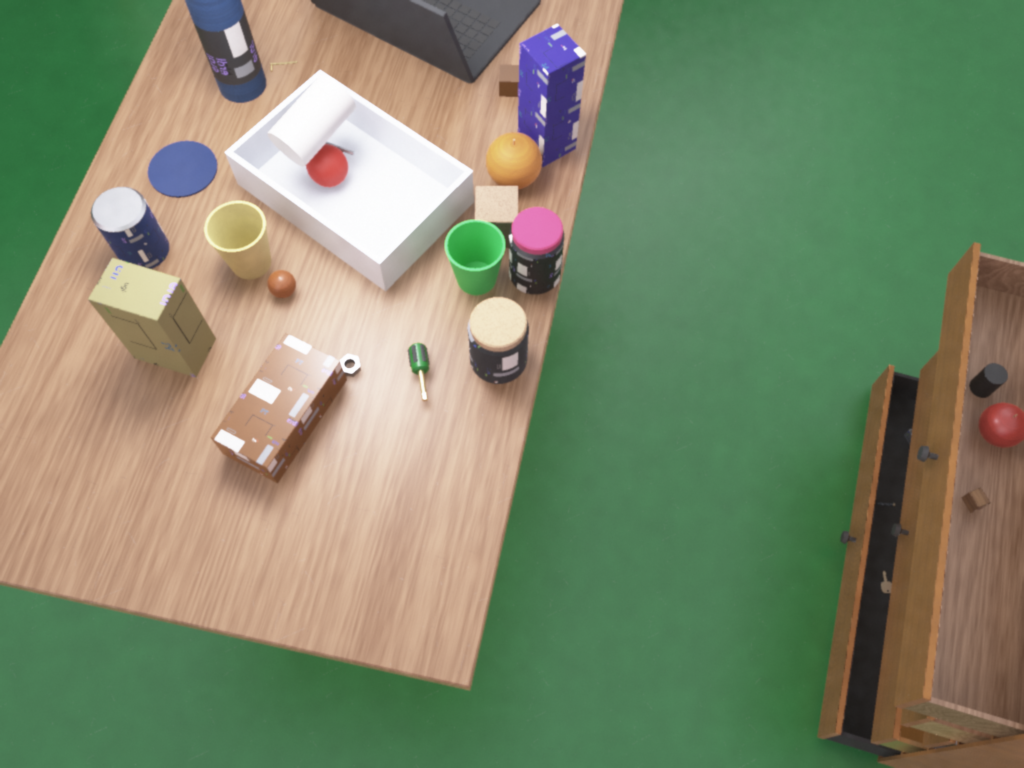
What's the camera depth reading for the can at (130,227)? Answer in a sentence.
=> The can at (130,227) appears at a camera distance of 1.28 m.
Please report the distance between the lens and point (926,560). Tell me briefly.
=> The range from the camera to point (926,560) is 1.49 m.
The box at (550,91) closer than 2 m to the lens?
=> yes
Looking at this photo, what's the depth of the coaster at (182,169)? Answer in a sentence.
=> The estimated depth of the coaster at (182,169) from the camera is 1.44 m.
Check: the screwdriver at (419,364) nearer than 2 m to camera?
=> yes
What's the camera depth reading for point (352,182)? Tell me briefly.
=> The camera sees point (352,182) at a depth of 1.44 m.
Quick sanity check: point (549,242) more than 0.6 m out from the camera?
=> yes
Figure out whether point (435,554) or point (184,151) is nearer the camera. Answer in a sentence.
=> In this photo, of point (184,151) and point (435,554), the one closer to the camera is point (435,554).
